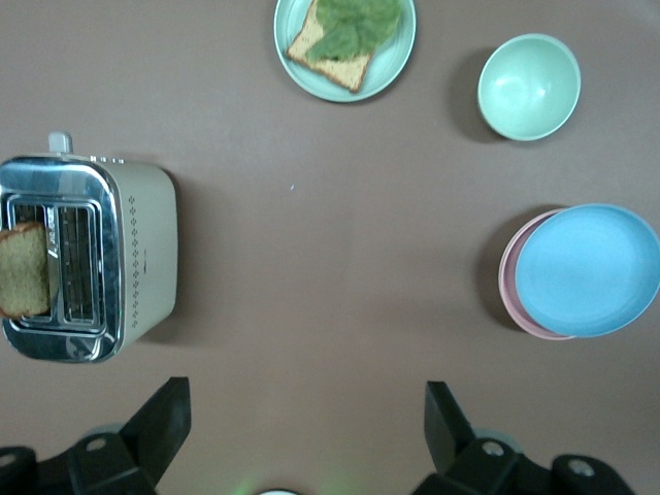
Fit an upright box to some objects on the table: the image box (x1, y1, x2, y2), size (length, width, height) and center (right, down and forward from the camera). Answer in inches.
- mint green bowl: [477, 33, 581, 141], [5.2, 5.1, 1.8], [10.8, -8.8, 22.1] in
- pink bowl: [498, 208, 574, 340], [7.6, 4.0, 1.4], [12.1, 1.8, 23.8] in

